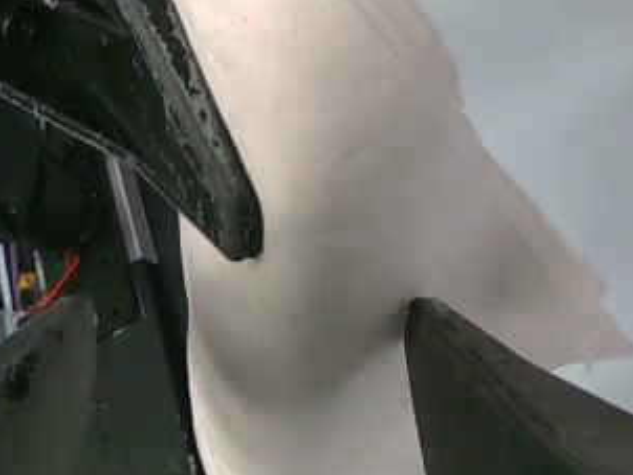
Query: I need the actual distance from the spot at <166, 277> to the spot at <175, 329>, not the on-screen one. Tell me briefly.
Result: They're about 39 mm apart.
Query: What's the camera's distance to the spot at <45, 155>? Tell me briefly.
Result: Looks like 549 mm.
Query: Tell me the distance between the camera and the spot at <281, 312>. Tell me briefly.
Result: The spot at <281, 312> sits about 128 mm away.
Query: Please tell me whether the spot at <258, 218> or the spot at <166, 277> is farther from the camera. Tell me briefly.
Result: It would be the spot at <166, 277>.
